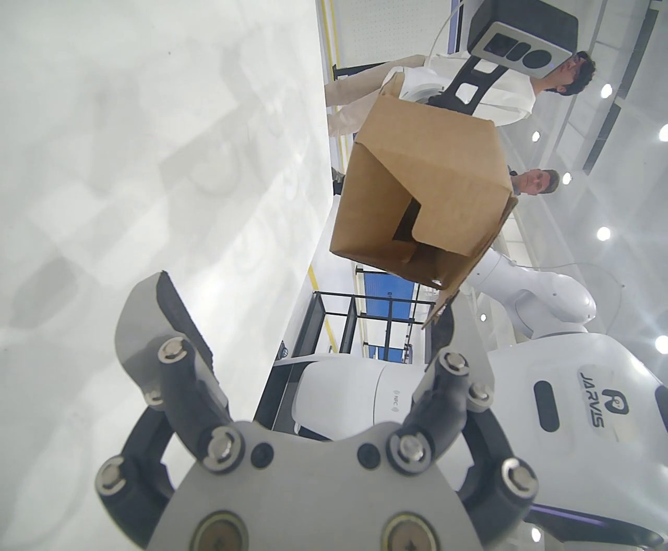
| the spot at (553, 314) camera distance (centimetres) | 46.0 |
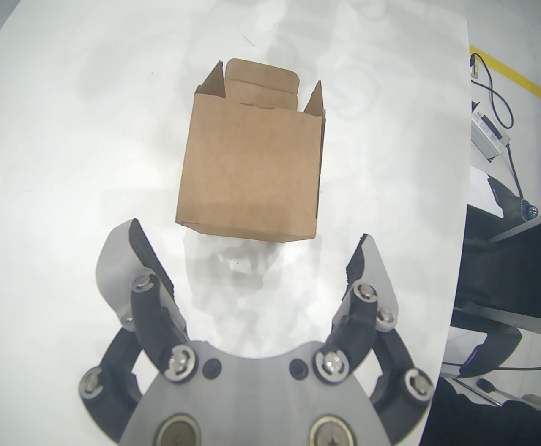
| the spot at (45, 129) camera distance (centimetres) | 18.1 |
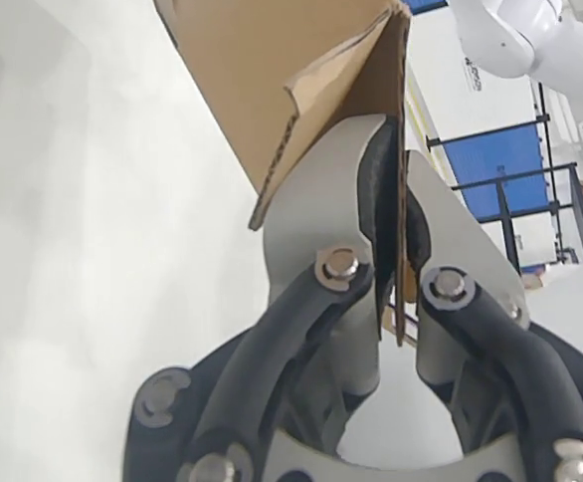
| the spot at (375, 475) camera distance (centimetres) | 6.5 |
